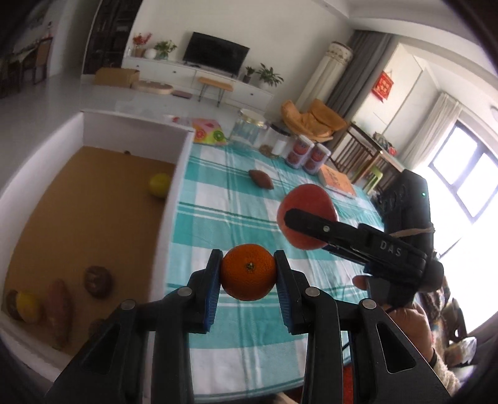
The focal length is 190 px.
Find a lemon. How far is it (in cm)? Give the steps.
Position in the image: (159, 185)
Opposite edges: (155, 197), (162, 172)
Apparent size = sqrt((162 - 155)^2 + (197 - 172)^2) = 26 px
Physical size: about 4.8 cm
Depth = focal length * physical size / apparent size = 190 * 4.8 / 26 = 35.1 cm
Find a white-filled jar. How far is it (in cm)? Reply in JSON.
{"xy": [280, 145], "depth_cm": 65.6}
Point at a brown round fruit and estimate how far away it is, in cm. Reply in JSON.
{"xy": [99, 281], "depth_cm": 18.6}
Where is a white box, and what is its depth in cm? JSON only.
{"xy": [174, 193], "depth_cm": 25.7}
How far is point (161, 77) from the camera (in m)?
2.089
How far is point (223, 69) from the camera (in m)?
2.275
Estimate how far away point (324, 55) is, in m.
2.165
